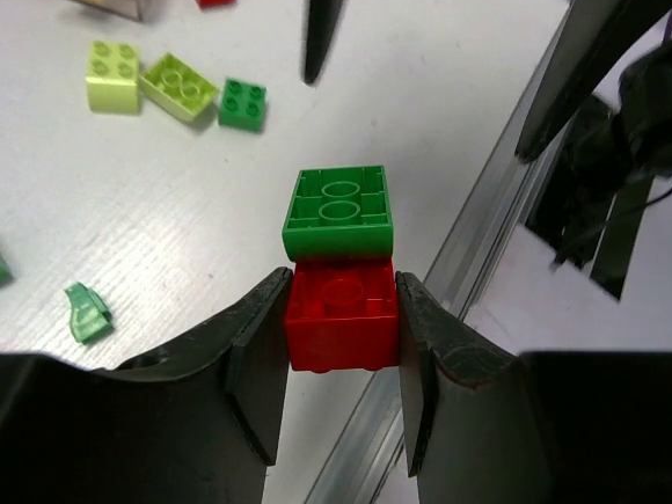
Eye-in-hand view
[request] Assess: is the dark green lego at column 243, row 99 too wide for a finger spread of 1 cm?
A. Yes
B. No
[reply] A. Yes
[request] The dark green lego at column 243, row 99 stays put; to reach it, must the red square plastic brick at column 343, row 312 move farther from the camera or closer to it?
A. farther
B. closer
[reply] A. farther
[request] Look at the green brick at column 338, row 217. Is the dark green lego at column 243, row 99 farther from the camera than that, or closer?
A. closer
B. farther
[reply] B. farther
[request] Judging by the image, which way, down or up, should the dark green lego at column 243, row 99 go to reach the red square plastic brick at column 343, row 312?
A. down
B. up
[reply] A. down
